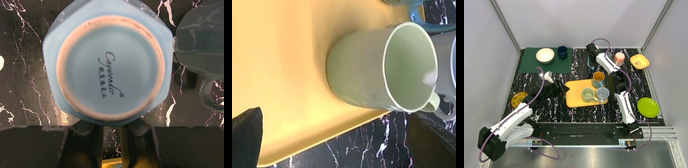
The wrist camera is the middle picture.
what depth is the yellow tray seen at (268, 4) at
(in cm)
29.3 cm
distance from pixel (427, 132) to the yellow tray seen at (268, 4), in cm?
22.4 cm
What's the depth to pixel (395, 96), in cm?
33.5 cm
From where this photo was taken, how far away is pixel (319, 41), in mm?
334 mm
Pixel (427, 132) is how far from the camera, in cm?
11.8 cm
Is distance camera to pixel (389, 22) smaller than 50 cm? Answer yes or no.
yes
